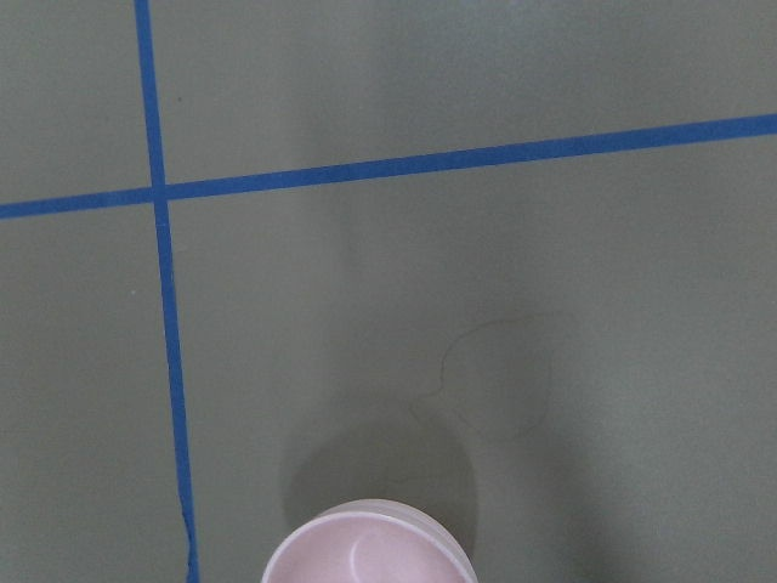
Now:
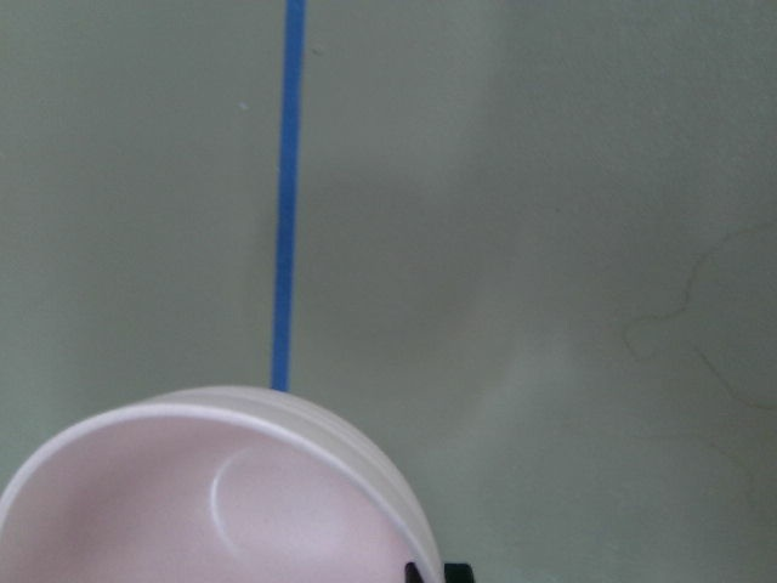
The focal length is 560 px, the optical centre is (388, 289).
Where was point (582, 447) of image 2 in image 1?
[409, 496]
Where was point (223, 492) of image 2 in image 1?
out of view
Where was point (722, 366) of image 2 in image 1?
[477, 425]
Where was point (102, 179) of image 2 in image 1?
[36, 369]
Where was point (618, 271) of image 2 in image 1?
[403, 377]
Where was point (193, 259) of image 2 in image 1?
[117, 417]
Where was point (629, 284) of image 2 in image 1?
[412, 384]
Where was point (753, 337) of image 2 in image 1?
[489, 403]
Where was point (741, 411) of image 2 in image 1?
[494, 451]
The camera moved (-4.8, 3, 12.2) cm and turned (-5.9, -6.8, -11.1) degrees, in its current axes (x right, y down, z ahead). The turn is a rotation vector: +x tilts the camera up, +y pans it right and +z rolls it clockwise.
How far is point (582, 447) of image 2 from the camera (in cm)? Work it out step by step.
Same point in image 1: (409, 496)
Lens distortion: small
With the camera's turn undone = (409, 496) rotated by (5.9, 6.8, 11.1) degrees = (440, 441)
Disparity in x = 440 − 582 = -142 px
Pixels from centre = 440 − 388 = 52 px
Depth = (focal length × move right − pixels from centre × move ahead) ÷ disparity = (560 × (-4.8) − 52 × 12.2) ÷ (-142) = (-2688 − 634.4) ÷ (-142) = -3322.4 ÷ (-142) = 23.4 cm
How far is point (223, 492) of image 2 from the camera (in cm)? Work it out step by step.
Same point in image 1: out of view, so can't triangulate
Depth by eye ≈ 19.0 cm
